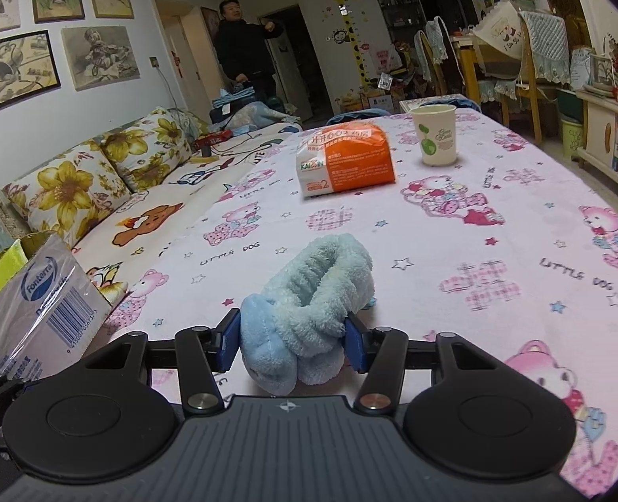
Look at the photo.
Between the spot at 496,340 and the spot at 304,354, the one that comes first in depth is the spot at 304,354.
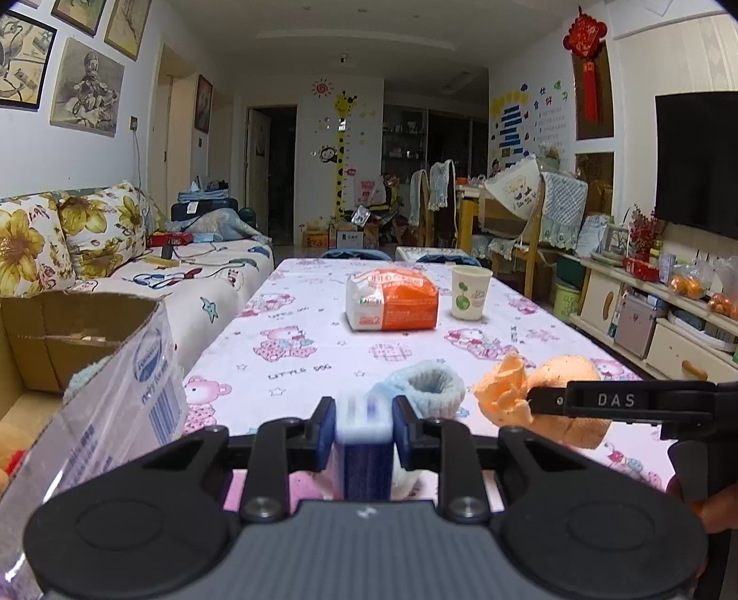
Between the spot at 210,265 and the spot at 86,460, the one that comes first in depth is the spot at 86,460.
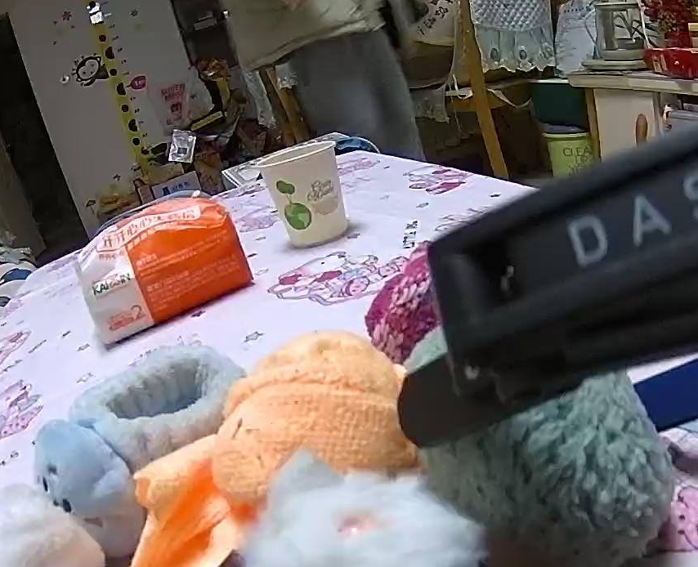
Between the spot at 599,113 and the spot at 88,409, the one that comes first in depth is the spot at 88,409.
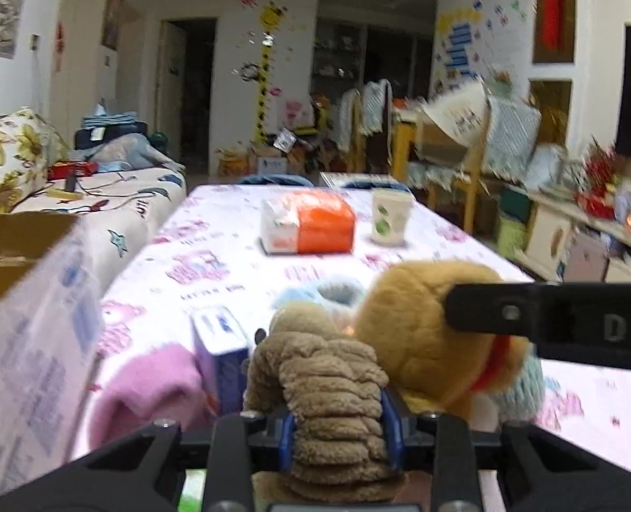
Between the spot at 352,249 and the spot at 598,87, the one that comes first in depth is the spot at 352,249.
